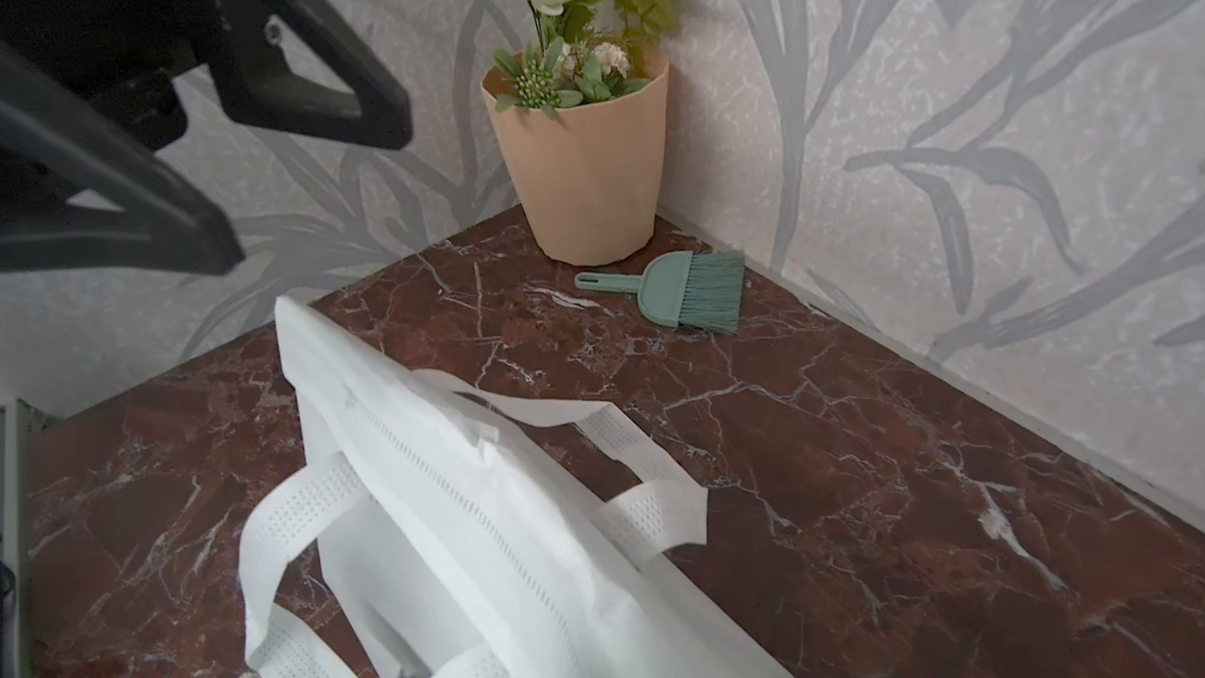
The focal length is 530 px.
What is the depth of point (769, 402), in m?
0.497
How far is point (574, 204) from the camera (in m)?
0.578
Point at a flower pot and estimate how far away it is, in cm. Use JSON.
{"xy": [585, 160], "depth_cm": 53.5}
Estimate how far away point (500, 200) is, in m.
0.816
